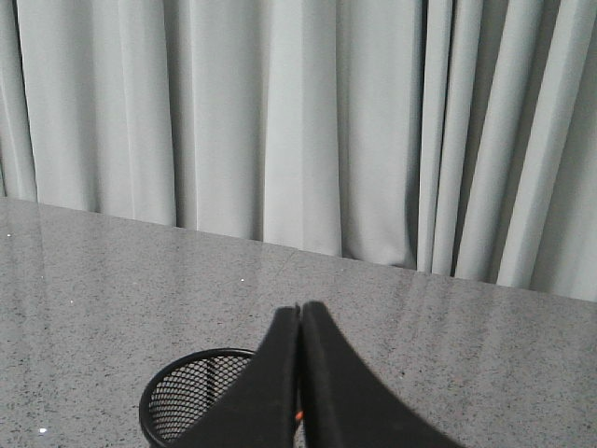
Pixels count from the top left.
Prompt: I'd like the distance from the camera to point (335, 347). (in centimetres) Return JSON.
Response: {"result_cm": 8.9}

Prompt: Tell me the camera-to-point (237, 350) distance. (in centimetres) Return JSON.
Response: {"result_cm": 30.5}

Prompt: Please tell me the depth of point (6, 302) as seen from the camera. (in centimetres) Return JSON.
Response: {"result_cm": 50.8}

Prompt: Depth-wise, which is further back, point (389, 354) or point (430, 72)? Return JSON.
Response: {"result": "point (430, 72)"}

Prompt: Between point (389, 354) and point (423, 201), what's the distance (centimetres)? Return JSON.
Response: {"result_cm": 27.3}

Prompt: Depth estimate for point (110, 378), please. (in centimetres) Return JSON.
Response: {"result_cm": 40.3}

